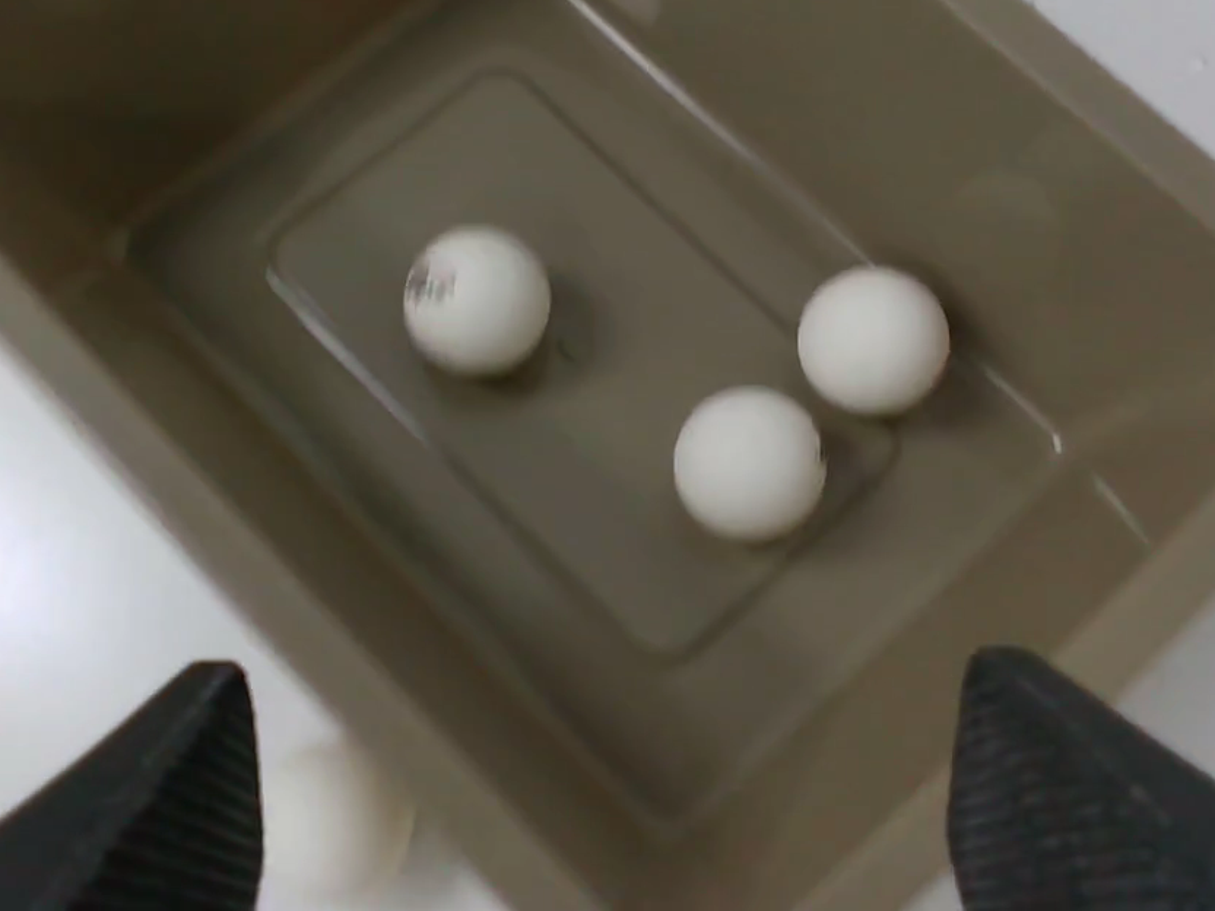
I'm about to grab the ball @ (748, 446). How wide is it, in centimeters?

4.0

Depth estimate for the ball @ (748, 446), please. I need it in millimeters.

346

